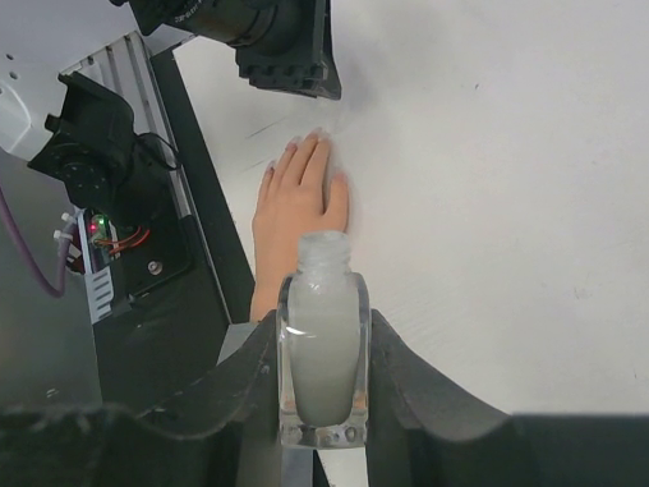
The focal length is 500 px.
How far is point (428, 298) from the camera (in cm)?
40.2
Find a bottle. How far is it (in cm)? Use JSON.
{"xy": [323, 313], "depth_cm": 11.5}
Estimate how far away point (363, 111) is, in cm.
51.0
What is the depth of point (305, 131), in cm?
52.0
